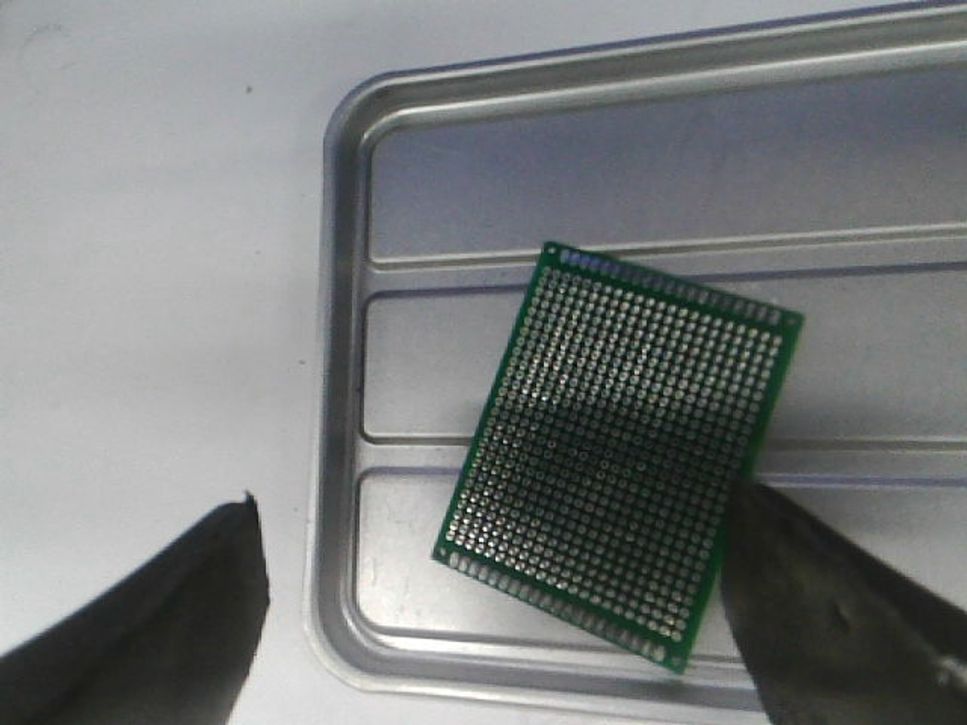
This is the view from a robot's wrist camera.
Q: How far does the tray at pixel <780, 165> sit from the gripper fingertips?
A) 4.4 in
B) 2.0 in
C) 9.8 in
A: A) 4.4 in
